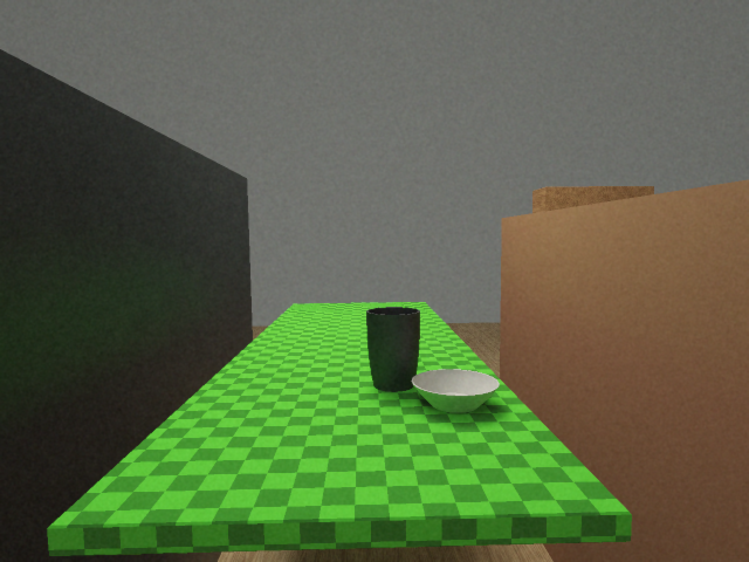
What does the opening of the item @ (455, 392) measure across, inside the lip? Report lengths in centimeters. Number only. 12.8
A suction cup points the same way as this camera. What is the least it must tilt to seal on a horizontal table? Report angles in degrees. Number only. 85
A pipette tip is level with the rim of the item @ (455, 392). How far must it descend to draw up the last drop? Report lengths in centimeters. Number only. 3.2
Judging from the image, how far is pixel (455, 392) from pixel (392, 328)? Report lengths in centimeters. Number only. 14.6
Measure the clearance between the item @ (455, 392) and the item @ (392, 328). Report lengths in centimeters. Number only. 2.4
